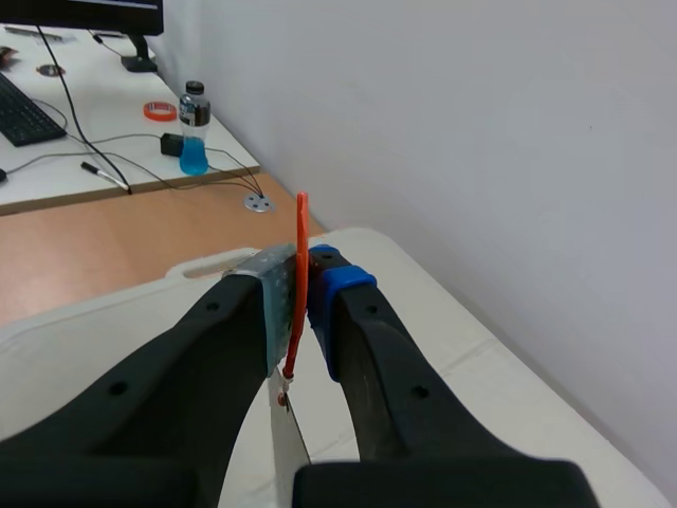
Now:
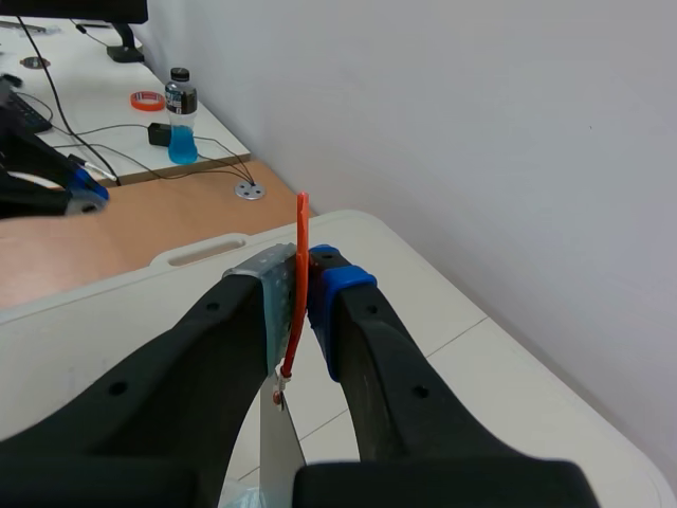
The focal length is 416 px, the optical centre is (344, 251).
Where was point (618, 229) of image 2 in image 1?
[625, 255]
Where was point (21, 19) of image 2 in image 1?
[40, 28]
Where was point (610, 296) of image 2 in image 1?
[616, 321]
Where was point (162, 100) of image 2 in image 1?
[174, 110]
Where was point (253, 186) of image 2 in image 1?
[262, 199]
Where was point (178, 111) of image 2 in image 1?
[191, 123]
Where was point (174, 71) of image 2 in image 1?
[189, 84]
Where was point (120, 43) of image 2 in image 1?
[134, 54]
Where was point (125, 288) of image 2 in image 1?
[140, 299]
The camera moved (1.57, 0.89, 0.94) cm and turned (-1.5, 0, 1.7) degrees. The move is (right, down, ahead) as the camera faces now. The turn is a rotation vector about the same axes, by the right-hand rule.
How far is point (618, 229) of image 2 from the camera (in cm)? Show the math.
Match in image 1: (625, 255)
Lens distortion: small
Corrected for the turn = (625, 255) rotated by (1.5, 0, -1.7) degrees = (625, 236)
Shift in x = 625 - 618 = 7 px, too small to triangulate
Depth by eye ≈ 51.9 cm
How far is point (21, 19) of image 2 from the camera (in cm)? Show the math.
Match in image 1: (40, 28)
Lens distortion: small
Corrected for the turn = (40, 28) rotated by (1.5, 0, -1.7) degrees = (29, 23)
Shift in x = 29 - 21 = 8 px, too small to triangulate
Depth by eye ≈ 139.5 cm
